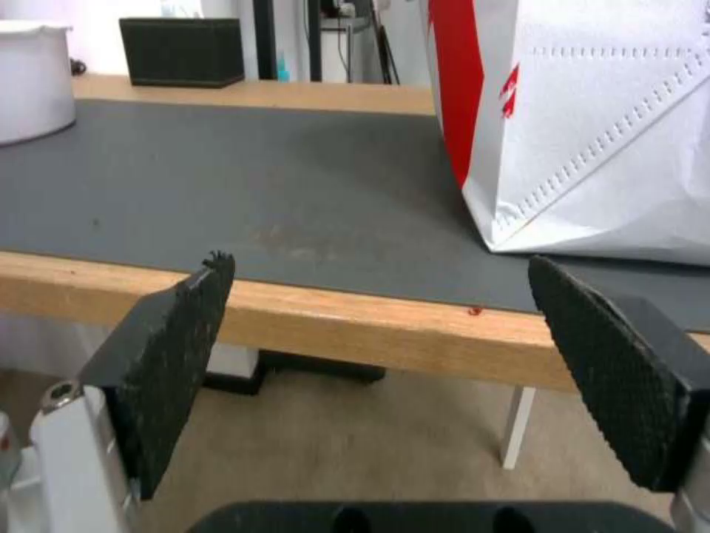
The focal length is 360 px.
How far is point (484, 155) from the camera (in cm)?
24.7
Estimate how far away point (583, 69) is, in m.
0.213
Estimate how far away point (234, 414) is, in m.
1.162
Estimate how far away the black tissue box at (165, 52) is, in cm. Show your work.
Actual size ≈ 23.0 cm
Opposite edges: (125, 52), (241, 53)
Apparent size = √((241 - 125)² + (53 - 52)²) = 116 px
Distance = focal length · actual size / apparent size = 360 · 23.0 / 116 = 71.4 cm
